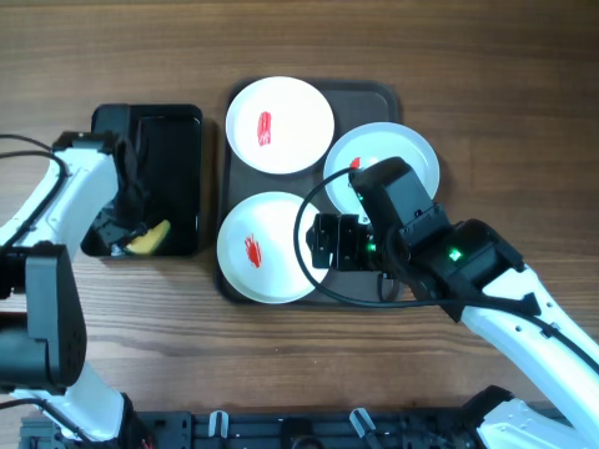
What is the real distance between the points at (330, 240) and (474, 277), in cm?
21.4
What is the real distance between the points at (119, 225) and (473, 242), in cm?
48.4
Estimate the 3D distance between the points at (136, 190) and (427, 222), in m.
0.39
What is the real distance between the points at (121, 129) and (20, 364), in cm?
34.2
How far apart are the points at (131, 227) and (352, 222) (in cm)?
32.2
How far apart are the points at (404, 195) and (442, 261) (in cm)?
7.5
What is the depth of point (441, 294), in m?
0.51
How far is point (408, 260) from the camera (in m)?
0.55
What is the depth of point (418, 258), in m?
0.52
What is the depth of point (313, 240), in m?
0.74
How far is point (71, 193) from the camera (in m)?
0.55
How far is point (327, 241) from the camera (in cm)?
67.2
